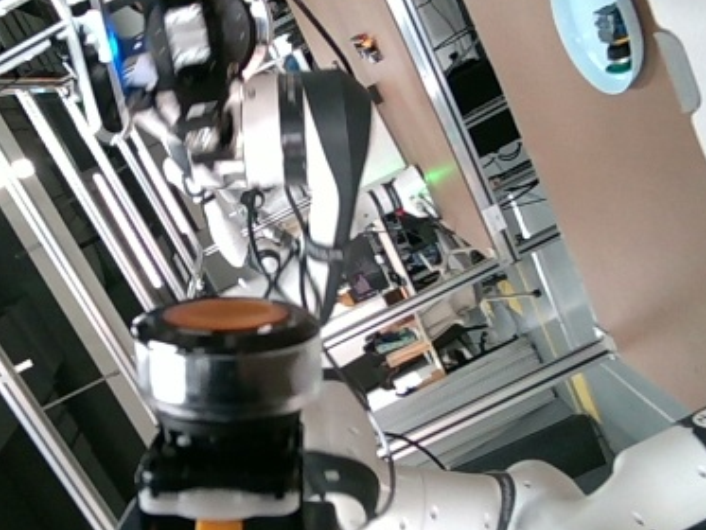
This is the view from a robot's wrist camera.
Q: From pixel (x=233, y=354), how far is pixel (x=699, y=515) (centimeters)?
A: 92.6 cm
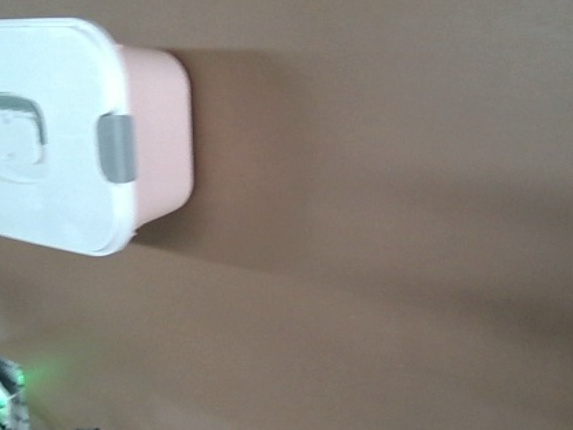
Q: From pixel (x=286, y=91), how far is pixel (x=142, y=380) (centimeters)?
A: 49.9 cm
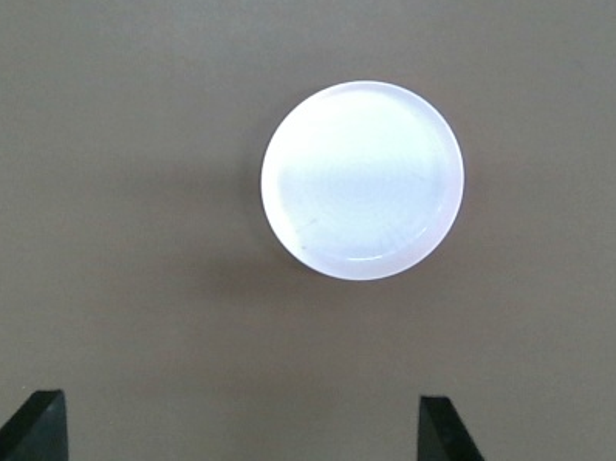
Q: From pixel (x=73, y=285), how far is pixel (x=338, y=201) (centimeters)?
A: 26.9 cm
